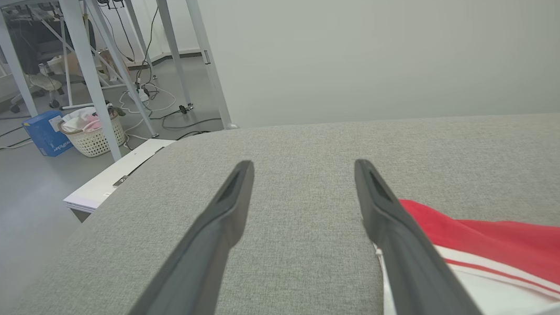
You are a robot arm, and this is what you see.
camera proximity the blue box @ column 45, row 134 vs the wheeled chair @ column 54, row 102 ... the blue box
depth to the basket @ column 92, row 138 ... 124.0 centimetres
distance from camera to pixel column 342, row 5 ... 52.1 centimetres
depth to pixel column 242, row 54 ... 63.7 centimetres
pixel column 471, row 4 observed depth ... 46.5 centimetres
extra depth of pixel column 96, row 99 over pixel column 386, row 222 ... 89.3 centimetres
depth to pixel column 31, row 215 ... 102.1 centimetres
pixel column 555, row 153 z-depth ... 27.4 centimetres
